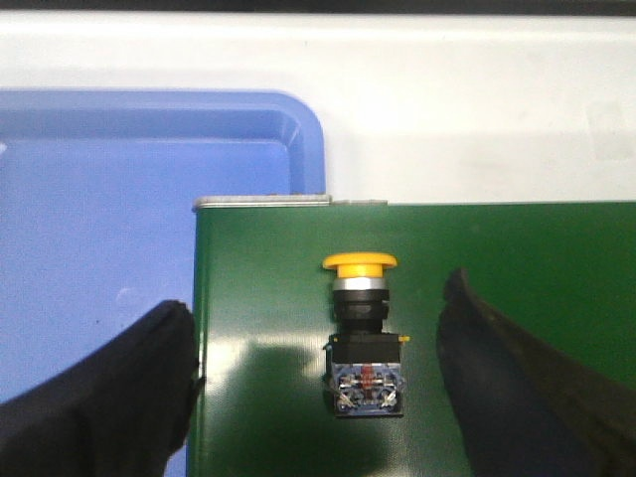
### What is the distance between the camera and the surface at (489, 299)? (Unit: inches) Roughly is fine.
11 in

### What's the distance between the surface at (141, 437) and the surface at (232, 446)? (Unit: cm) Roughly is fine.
17 cm

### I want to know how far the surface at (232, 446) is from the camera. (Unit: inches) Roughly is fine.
10 in

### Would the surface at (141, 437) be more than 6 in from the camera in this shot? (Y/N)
N

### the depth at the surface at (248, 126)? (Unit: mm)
346 mm

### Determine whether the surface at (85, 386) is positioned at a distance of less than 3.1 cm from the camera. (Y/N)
N

